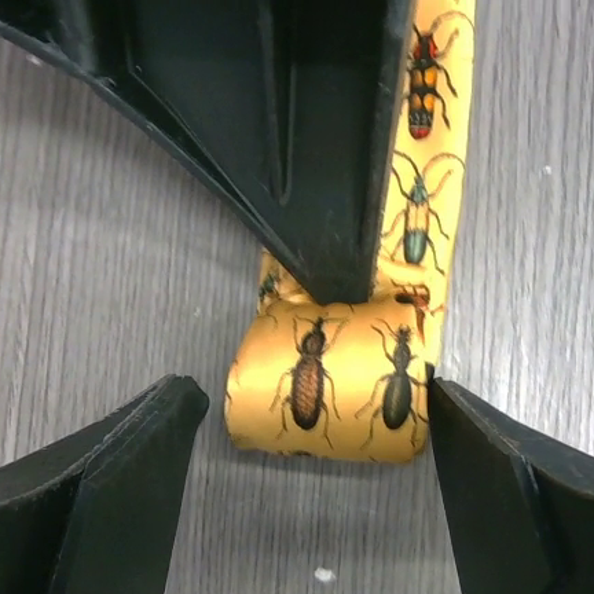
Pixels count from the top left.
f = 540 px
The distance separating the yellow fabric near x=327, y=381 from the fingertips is 1.0 inches.
